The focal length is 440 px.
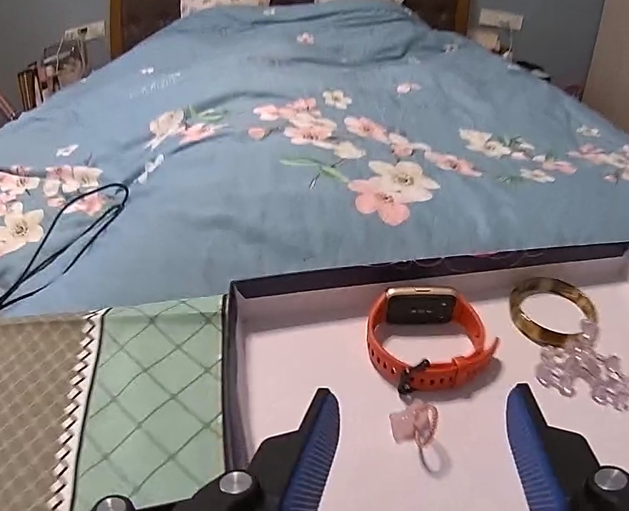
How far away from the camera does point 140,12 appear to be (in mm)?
1809

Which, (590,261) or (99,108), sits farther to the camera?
(99,108)

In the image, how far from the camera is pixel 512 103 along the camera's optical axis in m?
0.99

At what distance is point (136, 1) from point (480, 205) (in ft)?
6.82

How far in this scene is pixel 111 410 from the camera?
21.3 cm

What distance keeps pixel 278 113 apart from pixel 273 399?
56.8 cm

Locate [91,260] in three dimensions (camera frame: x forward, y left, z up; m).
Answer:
(0.439, 0.248, -0.001)

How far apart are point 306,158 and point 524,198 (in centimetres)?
29.5

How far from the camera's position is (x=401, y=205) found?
495 mm

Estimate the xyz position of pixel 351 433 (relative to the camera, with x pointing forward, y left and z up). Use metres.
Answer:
(0.199, -0.015, -0.085)

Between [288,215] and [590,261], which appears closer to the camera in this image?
[590,261]

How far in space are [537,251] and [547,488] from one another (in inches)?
9.20

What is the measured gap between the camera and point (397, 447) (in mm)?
191

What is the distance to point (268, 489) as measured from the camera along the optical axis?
7.9 centimetres

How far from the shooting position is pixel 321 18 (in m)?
1.64

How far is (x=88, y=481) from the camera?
0.582 ft

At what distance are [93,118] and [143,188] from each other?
1.742 feet

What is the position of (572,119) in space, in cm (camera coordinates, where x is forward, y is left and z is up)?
(93.4, -62.8, 36.0)

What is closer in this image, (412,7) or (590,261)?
(590,261)

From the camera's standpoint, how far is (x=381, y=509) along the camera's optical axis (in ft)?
0.55

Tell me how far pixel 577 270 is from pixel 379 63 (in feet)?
3.97

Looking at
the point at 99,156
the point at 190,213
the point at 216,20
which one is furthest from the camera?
the point at 216,20

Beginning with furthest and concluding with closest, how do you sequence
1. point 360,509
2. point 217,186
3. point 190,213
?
point 217,186, point 190,213, point 360,509
